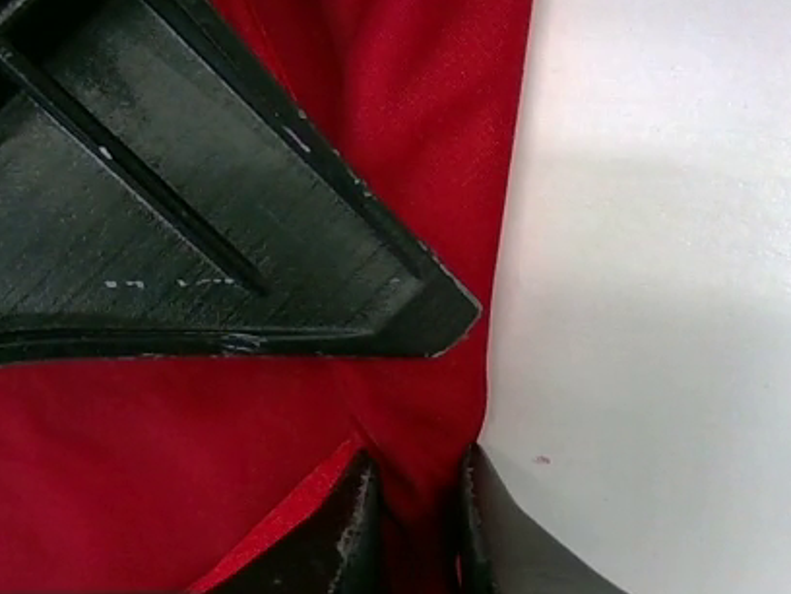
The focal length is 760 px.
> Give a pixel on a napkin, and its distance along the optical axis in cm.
(84,461), 20.7 cm
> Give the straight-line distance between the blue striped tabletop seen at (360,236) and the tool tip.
I can't spot any blue striped tabletop.
